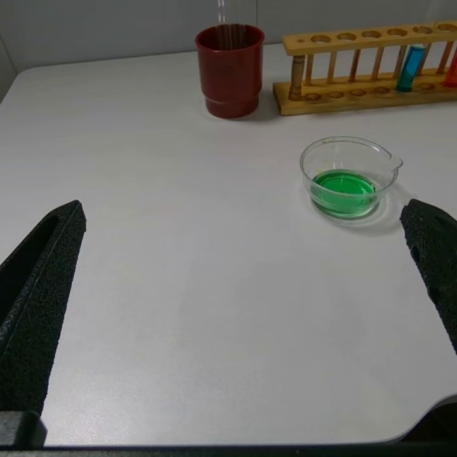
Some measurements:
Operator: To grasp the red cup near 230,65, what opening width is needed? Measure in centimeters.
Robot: Around 7.3 centimetres across.
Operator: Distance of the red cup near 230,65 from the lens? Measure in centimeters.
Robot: Roughly 46.3 centimetres from the viewpoint.
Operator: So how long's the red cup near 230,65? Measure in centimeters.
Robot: About 11.3 centimetres.
